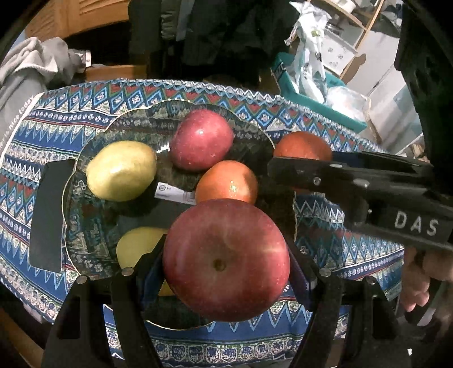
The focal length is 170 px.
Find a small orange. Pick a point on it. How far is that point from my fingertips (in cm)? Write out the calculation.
Where the fingertips would meet: at (225, 236), depth ≈ 13.1 cm
Small orange: at (228, 179), depth ≈ 15.4 cm
Forward = object depth − fingertip depth = 15.4 − 13.1 = 2.3 cm
Right of the fingertips ≈ 0.3 cm
Down from the fingertips ≈ -4.5 cm
Distance = √(forward² + right² + down²) = √(2.3² + 0.3² + (-4.5)²) = 5.1 cm
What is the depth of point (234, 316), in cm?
6.8
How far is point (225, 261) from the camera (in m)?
0.073
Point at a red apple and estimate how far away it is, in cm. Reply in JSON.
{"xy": [225, 261], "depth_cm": 7.3}
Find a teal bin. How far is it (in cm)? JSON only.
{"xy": [283, 59], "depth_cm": 42.9}
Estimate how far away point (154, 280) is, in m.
0.074
